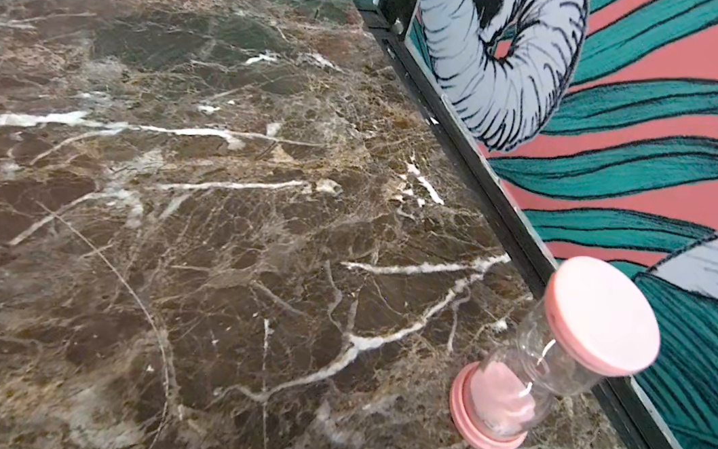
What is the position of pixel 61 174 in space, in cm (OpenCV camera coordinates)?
(-15.3, -2.4, 25.9)

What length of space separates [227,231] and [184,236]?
0.85 inches

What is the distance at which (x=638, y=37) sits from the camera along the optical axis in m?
0.284

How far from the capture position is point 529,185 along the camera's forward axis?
15.32 inches

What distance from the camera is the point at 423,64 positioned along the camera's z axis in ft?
1.662

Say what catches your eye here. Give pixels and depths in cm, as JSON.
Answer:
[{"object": "pink hourglass", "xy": [547, 362], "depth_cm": 16.9}]

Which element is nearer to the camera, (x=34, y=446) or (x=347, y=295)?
(x=34, y=446)

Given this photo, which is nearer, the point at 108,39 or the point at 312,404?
the point at 312,404

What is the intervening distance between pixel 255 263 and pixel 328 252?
0.135ft

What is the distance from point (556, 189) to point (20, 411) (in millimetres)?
353

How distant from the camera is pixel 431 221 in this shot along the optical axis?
303 millimetres

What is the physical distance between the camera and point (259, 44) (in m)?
0.372

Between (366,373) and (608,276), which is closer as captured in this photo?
(608,276)

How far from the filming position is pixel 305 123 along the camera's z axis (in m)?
0.331

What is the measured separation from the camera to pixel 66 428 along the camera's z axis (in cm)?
19.1

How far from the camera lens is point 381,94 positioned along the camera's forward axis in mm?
374

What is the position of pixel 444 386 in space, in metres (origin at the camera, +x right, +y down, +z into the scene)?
(0.046, 0.080, 0.235)

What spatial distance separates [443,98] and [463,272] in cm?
25.1
